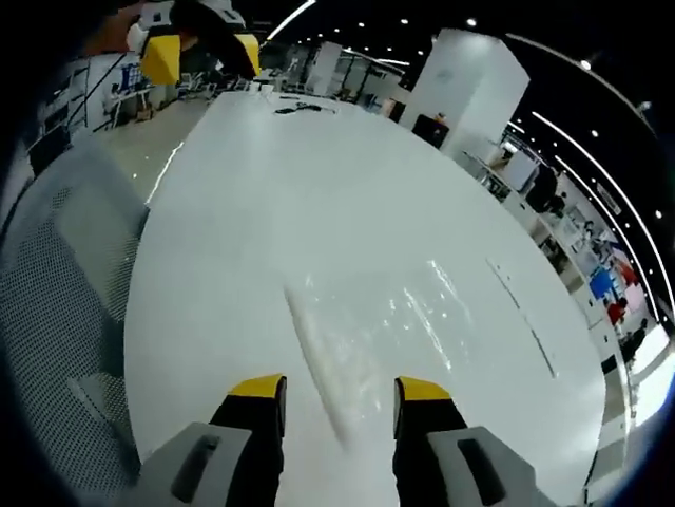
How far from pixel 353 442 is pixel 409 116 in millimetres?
3434

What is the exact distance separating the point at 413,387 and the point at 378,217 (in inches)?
11.85

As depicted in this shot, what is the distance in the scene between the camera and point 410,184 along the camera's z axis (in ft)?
1.665

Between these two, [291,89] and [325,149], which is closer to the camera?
[325,149]

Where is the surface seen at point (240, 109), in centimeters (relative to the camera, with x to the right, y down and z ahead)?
(-38.7, -63.9, 64.7)

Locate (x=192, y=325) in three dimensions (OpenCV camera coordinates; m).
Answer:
(-0.130, 0.049, 0.163)

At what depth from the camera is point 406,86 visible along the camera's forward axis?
2406 millimetres

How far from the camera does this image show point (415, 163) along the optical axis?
661mm

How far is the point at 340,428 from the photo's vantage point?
147 millimetres

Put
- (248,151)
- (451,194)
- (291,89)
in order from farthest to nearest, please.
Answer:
(291,89) → (451,194) → (248,151)

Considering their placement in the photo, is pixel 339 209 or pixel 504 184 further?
pixel 504 184

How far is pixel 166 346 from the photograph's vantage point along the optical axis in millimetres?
141

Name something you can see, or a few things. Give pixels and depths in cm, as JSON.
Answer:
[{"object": "bag", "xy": [390, 317], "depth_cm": 23.4}]

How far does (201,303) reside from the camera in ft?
0.588

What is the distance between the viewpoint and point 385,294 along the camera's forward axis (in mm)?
252

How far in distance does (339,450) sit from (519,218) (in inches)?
96.47

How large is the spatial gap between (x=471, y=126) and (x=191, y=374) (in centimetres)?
309.8

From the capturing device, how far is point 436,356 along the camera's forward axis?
21.6 cm
